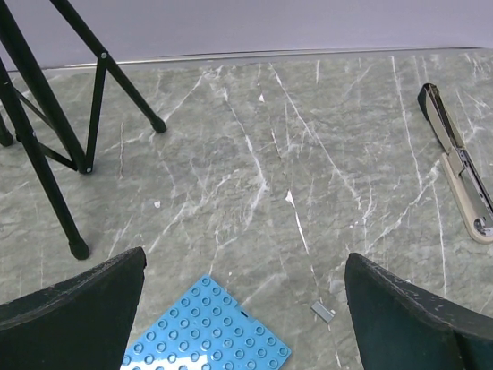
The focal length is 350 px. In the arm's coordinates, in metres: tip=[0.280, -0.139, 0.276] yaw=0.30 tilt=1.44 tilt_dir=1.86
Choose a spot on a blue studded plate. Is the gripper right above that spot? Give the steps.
Blue studded plate: pixel (199, 367)
Going straight down, the gripper lands at: (225, 361)
Offset right in the image: about -0.026 m
Offset up in the image: about -0.007 m
Image right, in the arm's axes = (cos(yaw), sin(yaw)) = (cos(0.30), sin(0.30)) = (0.955, 0.296)
Image up, in the arm's axes = (-sin(yaw), cos(yaw)) = (-0.296, 0.955)
Move = offset right * image right + offset up * image up = -0.026 * (0.955, 0.296) + (-0.007) * (-0.296, 0.955) = (-0.023, -0.014) m
Target = tip + move = (0.280, -0.139) + (-0.023, -0.014) = (0.257, -0.153) m
Distance to move = sqrt((-0.023)^2 + (-0.014)^2) = 0.027 m
Lined up (within 0.02 m)? 0.027 >= 0.02, so no
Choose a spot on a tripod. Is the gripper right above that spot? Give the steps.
Tripod: pixel (41, 87)
Going straight down, the gripper lands at: (225, 361)
Offset right in the image: about -0.202 m
Offset up in the image: about 0.226 m
Image right, in the arm's axes = (cos(yaw), sin(yaw)) = (cos(0.30), sin(0.30)) = (0.955, 0.296)
Image up, in the arm's axes = (-sin(yaw), cos(yaw)) = (-0.296, 0.955)
Move = offset right * image right + offset up * image up = -0.202 * (0.955, 0.296) + 0.226 * (-0.296, 0.955) = (-0.260, 0.156) m
Target = tip + move = (0.280, -0.139) + (-0.260, 0.156) = (0.020, 0.017) m
Distance to move = sqrt((-0.260)^2 + 0.156^2) = 0.303 m
Lined up (within 0.02 m)? 0.303 >= 0.02, so no
